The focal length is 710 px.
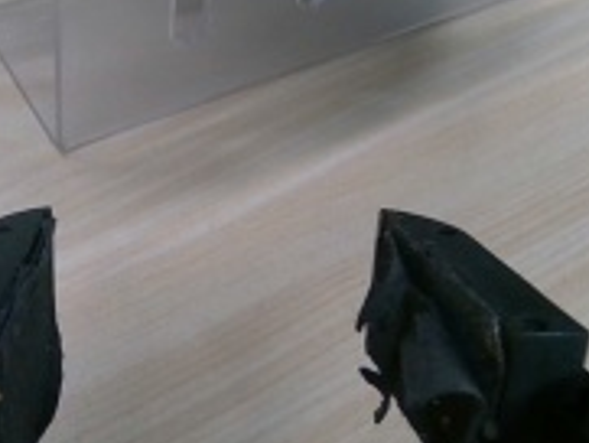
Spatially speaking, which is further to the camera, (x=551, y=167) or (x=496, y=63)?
(x=496, y=63)

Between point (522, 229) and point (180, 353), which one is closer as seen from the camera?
point (180, 353)

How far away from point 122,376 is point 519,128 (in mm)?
143

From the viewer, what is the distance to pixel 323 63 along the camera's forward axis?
22.3 centimetres

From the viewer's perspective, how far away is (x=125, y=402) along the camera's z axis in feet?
0.48

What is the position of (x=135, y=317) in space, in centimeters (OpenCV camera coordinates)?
(-3.7, 2.2, 15.8)

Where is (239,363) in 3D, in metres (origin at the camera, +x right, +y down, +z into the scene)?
(-0.013, 0.032, 0.159)

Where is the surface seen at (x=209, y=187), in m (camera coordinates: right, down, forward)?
(-0.023, -0.009, 0.185)

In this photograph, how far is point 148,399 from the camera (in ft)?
0.48

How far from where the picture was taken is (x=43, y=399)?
8.7 cm

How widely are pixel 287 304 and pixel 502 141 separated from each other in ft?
0.30

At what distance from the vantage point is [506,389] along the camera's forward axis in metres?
0.08

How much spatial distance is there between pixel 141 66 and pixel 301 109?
56mm

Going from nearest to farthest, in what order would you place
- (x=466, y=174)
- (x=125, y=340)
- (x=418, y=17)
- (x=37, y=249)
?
(x=37, y=249) < (x=125, y=340) < (x=466, y=174) < (x=418, y=17)

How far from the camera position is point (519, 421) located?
8.1 centimetres

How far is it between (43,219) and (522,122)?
17.1 cm

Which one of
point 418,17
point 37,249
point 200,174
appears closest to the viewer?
point 37,249

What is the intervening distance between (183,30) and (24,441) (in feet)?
0.40

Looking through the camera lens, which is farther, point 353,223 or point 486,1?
point 486,1

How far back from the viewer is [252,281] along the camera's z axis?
17.2cm

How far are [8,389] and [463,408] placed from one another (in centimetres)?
5.1

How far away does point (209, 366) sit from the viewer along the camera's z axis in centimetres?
15.6

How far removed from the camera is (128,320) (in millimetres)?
157
